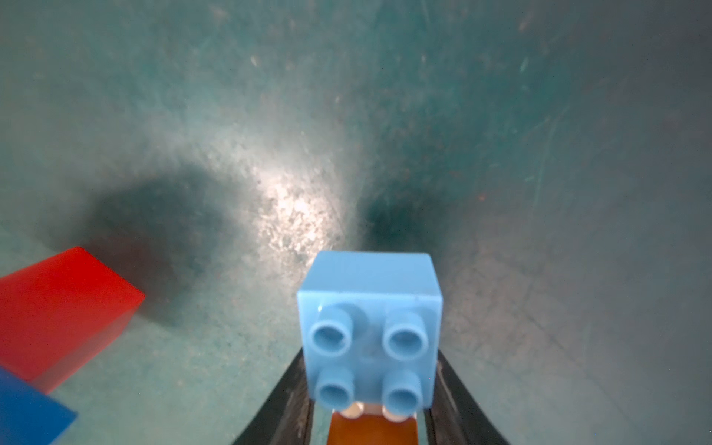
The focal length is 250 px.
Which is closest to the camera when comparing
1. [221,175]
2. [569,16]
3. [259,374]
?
[569,16]

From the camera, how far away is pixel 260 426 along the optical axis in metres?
0.061

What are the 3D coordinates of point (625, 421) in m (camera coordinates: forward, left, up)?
(0.111, -0.119, -0.085)

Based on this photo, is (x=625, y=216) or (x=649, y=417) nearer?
(x=625, y=216)

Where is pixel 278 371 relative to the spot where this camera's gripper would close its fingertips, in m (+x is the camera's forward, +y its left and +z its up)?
(0.025, 0.040, -0.018)

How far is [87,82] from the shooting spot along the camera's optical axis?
0.085 metres

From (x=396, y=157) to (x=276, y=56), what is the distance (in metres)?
0.048

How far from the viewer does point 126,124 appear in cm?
8.8

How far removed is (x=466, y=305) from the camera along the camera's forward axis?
10.0cm

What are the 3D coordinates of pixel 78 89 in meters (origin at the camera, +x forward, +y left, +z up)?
(0.086, 0.097, 0.042)

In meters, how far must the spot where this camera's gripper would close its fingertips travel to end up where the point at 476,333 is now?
0.049

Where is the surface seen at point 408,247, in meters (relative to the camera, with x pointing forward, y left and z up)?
(0.094, -0.018, -0.010)

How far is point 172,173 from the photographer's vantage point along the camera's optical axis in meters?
0.093

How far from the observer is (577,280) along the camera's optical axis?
93 millimetres

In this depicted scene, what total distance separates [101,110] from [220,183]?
46mm

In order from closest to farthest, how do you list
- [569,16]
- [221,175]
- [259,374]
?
[569,16] → [221,175] → [259,374]

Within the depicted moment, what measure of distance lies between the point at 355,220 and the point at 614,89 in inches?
3.40

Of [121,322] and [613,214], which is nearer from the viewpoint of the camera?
[613,214]

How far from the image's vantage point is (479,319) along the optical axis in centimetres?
10.1

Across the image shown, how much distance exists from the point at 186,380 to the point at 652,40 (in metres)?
0.218

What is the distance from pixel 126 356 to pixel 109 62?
12.6cm

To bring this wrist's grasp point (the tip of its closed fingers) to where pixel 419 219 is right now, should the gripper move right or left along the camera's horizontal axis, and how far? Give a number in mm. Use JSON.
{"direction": "right", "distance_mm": 21}

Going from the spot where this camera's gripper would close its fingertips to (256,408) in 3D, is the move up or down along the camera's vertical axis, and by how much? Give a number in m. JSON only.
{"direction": "down", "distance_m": 0.041}

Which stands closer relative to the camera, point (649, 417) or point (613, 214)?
point (613, 214)

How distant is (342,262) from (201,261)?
2.79 inches

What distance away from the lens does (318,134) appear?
0.276 feet

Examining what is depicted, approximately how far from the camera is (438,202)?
0.088 m
